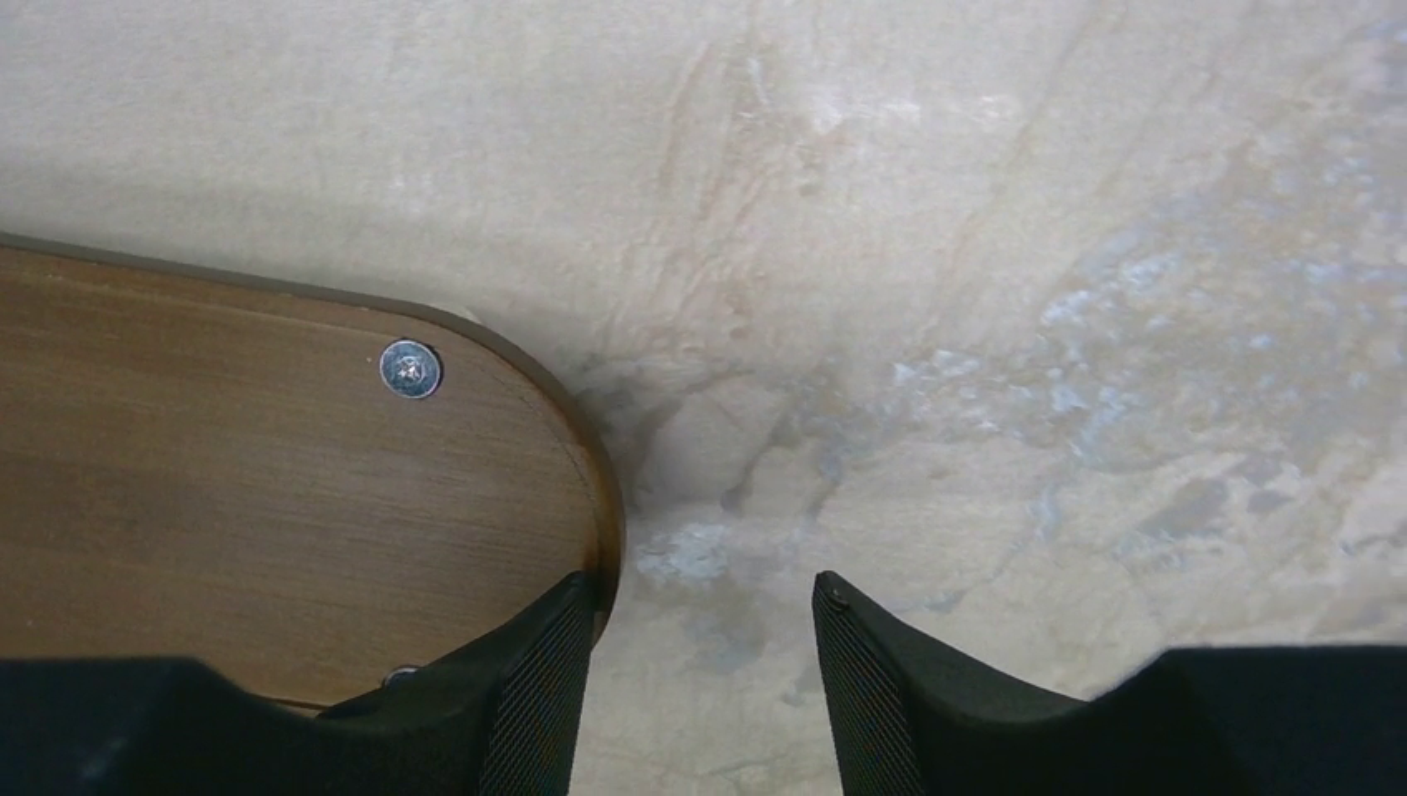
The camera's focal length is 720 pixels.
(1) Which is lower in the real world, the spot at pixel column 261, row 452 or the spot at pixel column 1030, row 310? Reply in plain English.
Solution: The one that's lower is the spot at pixel column 1030, row 310.
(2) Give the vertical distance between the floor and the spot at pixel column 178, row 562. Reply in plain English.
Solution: Measured up from the floor, the spot at pixel column 178, row 562 is at 2.3 cm.
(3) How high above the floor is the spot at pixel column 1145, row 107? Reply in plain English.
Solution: The spot at pixel column 1145, row 107 is 0.0 cm above the floor.
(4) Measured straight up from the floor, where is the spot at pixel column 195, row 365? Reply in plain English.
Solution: Relative to the floor, the height of the spot at pixel column 195, row 365 is 2.4 cm.
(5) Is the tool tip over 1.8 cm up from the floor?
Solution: Yes
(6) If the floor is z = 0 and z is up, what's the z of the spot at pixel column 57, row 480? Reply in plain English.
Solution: Relative to the floor, the height of the spot at pixel column 57, row 480 is 2.3 cm.
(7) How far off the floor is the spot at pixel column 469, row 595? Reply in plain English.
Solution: Relative to the floor, the height of the spot at pixel column 469, row 595 is 2.4 cm.
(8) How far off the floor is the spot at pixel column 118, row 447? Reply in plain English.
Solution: The spot at pixel column 118, row 447 is 2.3 cm above the floor.
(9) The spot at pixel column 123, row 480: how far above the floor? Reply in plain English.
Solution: Measured up from the floor, the spot at pixel column 123, row 480 is at 2.3 cm.
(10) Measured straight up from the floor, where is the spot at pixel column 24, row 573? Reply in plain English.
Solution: Relative to the floor, the height of the spot at pixel column 24, row 573 is 2.2 cm.
